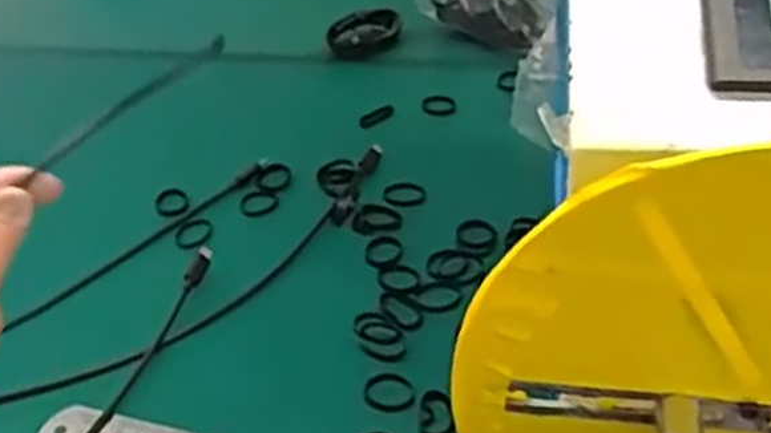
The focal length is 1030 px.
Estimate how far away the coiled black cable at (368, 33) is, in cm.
91.8
